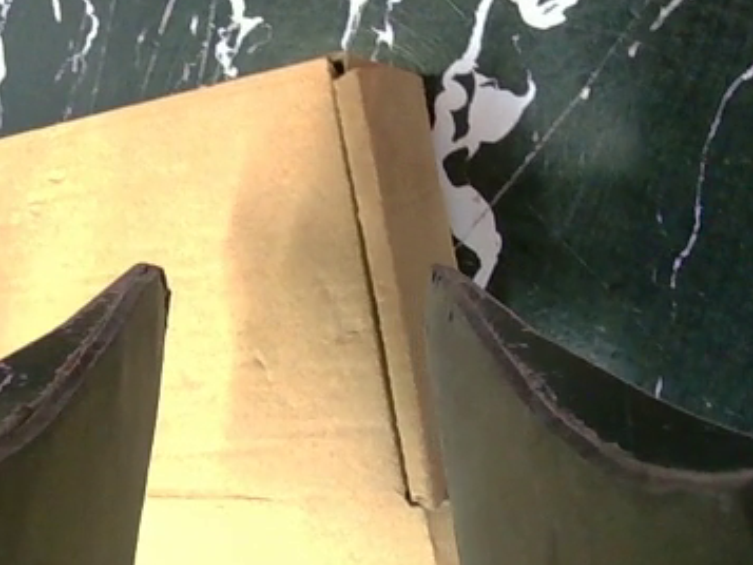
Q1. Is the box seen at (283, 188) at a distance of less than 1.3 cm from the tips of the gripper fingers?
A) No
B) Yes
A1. A) No

